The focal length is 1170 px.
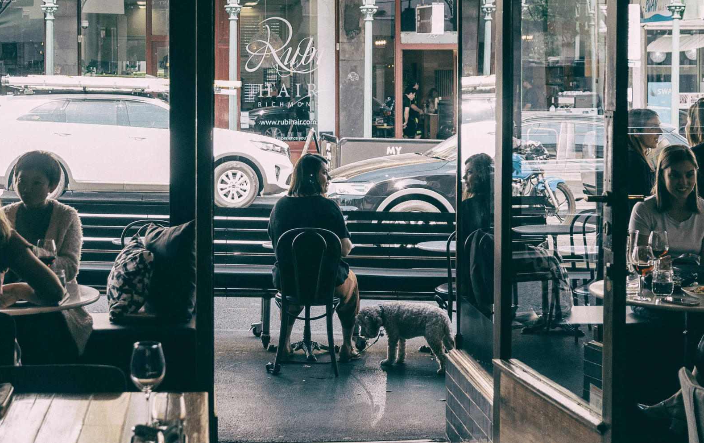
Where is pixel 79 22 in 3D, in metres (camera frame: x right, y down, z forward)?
(-1.58, -1.15, 6.84)

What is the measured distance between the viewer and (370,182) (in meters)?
10.3

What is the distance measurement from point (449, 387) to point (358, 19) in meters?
8.85

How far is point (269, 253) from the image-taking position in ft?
27.8

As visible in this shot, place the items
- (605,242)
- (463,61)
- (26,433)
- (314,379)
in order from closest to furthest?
(26,433) → (605,242) → (463,61) → (314,379)

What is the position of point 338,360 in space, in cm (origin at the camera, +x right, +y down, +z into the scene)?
(-8, 80, 676)

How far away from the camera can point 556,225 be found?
449cm

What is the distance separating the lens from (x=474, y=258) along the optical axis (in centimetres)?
505

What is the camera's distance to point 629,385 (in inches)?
198

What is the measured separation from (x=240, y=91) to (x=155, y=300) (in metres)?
7.75

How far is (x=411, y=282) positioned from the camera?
25.6 feet

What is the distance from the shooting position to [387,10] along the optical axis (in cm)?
1368

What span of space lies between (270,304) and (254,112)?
593 centimetres

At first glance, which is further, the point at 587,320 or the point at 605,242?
the point at 587,320

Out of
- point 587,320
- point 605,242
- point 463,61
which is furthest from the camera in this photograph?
point 463,61

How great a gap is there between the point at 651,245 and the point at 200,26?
2.02 meters

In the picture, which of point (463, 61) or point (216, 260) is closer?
point (463, 61)

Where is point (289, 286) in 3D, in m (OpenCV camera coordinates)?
(-0.34, 0.35, 6.34)

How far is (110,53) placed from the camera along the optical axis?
22.6ft

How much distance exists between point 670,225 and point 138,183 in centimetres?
262

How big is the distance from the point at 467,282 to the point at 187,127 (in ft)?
4.80

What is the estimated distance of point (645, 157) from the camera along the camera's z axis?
19.2 feet

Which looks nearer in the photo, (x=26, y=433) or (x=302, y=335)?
(x=26, y=433)
